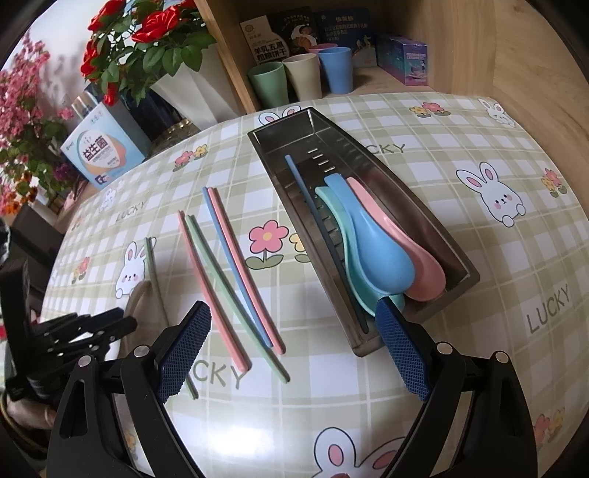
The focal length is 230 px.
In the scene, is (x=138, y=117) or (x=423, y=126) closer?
(x=423, y=126)

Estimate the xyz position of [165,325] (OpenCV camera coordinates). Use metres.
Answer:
(-0.132, 0.086, 0.203)

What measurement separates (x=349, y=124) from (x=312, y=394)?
0.339 meters

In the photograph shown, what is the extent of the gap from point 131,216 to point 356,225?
377mm

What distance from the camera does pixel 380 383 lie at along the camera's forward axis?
5.22 inches

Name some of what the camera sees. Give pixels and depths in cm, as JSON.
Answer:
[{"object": "steel tray", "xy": [423, 227], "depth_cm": 15.3}]

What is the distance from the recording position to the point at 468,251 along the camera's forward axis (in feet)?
0.525

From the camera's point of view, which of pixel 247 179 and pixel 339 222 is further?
pixel 247 179

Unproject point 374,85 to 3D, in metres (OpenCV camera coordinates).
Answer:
(0.196, -0.372, 0.413)

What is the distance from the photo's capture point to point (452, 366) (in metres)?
0.056

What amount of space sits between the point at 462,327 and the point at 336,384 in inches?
4.25

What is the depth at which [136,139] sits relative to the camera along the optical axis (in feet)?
1.581

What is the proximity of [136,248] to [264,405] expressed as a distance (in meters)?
0.279

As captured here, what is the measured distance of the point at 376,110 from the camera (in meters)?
0.309

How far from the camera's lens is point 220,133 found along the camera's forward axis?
0.369 m

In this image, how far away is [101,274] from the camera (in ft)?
0.933

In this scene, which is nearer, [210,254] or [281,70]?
[210,254]

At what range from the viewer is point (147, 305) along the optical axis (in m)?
0.224
